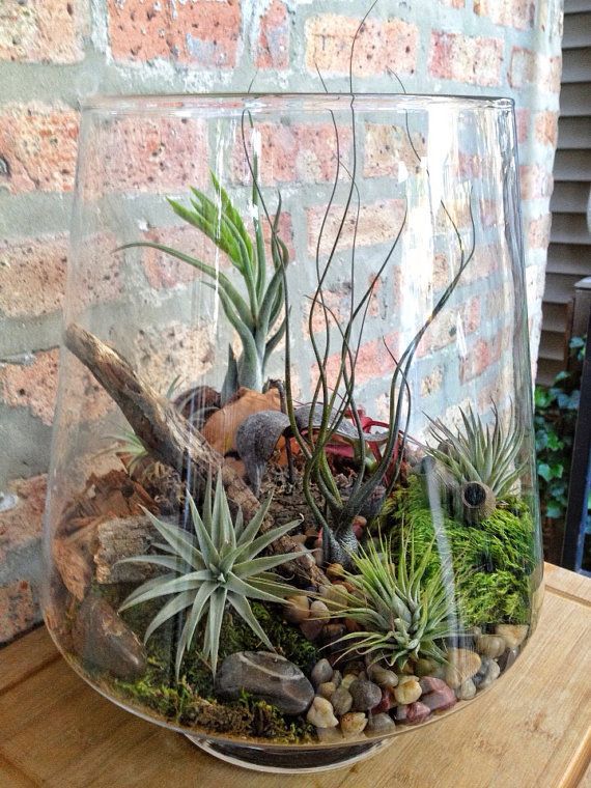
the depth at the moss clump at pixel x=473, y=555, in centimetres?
62.6 cm
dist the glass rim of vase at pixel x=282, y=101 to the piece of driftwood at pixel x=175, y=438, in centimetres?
18.2 cm
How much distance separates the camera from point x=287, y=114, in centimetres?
57.6 cm
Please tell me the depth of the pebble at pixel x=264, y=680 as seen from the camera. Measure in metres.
0.587 m
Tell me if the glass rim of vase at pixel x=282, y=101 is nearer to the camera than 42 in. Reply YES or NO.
YES
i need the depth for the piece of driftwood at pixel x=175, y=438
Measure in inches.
24.0 in
